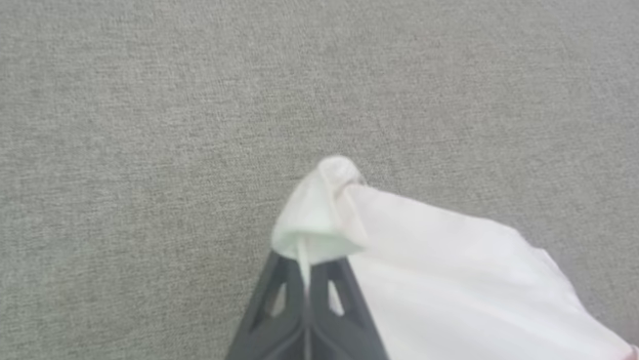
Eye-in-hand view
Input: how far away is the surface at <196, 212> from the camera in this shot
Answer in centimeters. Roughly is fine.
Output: 21cm
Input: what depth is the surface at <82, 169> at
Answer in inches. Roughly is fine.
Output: 8in
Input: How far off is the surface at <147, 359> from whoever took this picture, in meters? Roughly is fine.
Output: 0.18m
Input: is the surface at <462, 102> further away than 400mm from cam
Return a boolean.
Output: False
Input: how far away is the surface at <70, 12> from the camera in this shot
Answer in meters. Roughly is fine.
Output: 0.25m
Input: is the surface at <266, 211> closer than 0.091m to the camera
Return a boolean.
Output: False
